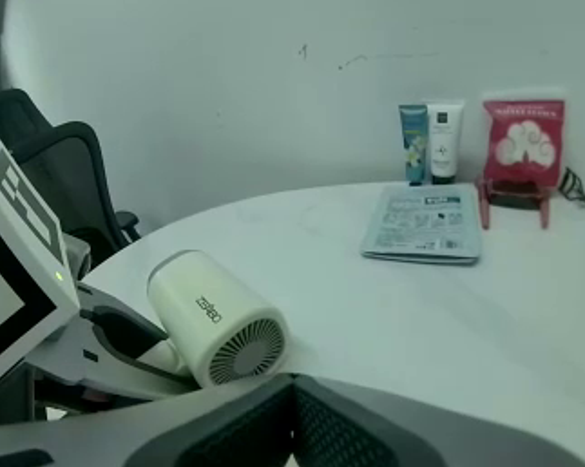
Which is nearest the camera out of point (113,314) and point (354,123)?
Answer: Point (113,314)
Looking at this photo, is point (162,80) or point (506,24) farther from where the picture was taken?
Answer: Point (162,80)
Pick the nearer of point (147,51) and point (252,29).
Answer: Point (252,29)
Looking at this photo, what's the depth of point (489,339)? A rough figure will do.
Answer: 0.16 metres
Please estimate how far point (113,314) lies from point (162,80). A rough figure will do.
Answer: 0.63 metres
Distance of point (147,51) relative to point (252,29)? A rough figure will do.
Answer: 0.35 metres
